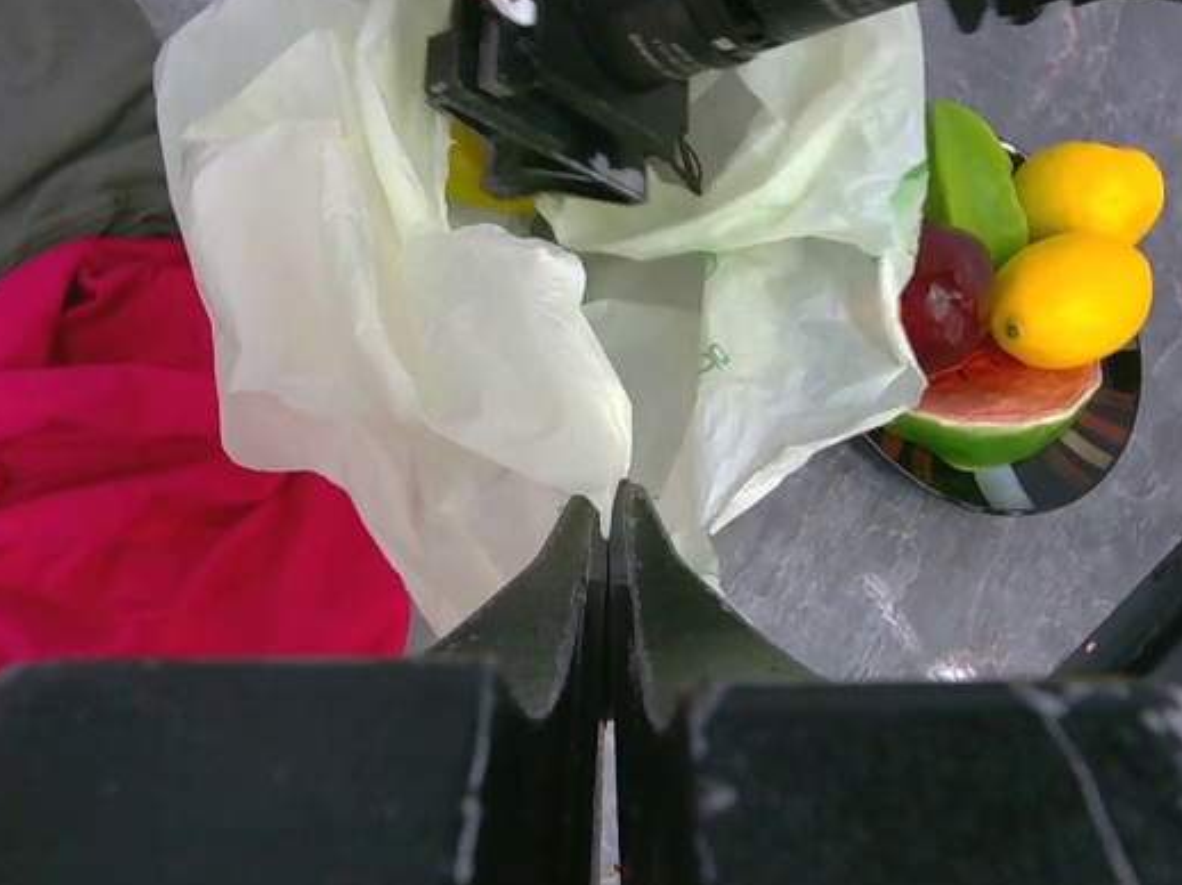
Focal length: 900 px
> How broad is the yellow fruit at (1071, 297)?
Options: 1.7 cm | 0.8 cm | 7.5 cm | 3.5 cm
7.5 cm
> Which one is more distant from the lens: the yellow fruit at (1071, 297) or the red cloth at (67, 514)?
Options: the yellow fruit | the red cloth
the yellow fruit
> Along the viewing direction, how far away is the plastic bag at (478, 377)?
Options: 17.1 cm | 11.9 cm | 8.3 cm | 24.5 cm
17.1 cm
> How far is the plastic bag at (478, 377) away from the yellow fruit at (1071, 297)?
Options: 15.8 cm | 7.4 cm | 72.4 cm | 33.8 cm
33.8 cm
